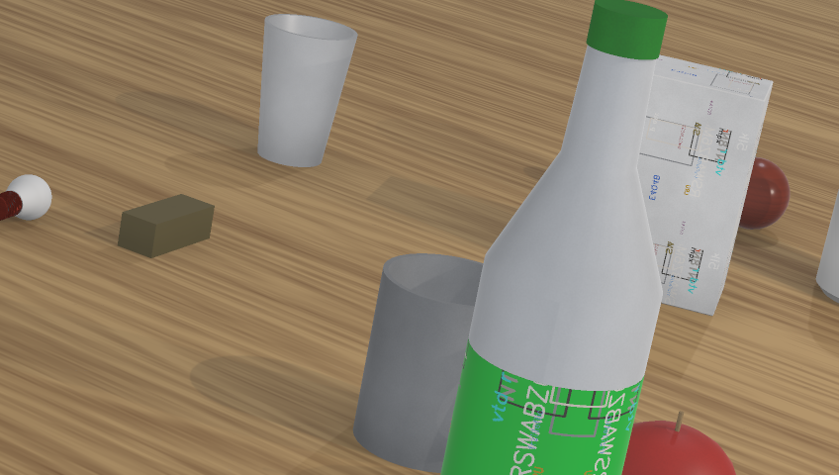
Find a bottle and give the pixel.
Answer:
(570,284)

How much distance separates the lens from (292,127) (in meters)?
1.59

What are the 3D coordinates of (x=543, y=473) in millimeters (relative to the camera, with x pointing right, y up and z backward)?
(51, -97, -870)

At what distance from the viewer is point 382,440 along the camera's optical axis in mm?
1124

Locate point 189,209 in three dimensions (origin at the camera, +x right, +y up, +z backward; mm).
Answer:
(-151, 19, -1387)

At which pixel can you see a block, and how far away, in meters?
(165, 226), 1.357 meters

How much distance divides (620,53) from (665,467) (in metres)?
0.27

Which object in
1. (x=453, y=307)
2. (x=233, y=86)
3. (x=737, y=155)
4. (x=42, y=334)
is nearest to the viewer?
(x=453, y=307)

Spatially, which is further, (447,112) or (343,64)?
(447,112)

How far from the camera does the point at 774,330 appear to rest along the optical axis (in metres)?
1.44

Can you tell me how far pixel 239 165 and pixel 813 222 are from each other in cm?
47.7

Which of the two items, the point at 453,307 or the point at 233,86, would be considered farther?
the point at 233,86

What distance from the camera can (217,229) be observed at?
1.43 metres

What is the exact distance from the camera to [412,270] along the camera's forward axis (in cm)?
115.7

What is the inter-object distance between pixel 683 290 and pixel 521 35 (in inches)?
30.98

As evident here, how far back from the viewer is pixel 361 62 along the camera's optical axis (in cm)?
195.1

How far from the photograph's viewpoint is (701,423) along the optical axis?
1257 millimetres

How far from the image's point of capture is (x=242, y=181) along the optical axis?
154.3 cm

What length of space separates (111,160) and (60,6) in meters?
0.46
